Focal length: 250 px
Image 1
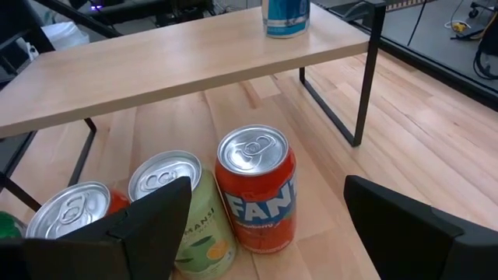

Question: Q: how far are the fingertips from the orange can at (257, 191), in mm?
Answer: 73 mm from the fingertips.

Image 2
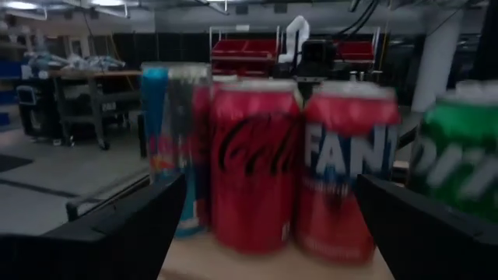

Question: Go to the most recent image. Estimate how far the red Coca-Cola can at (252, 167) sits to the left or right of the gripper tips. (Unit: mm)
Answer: Around 9 mm to the left.

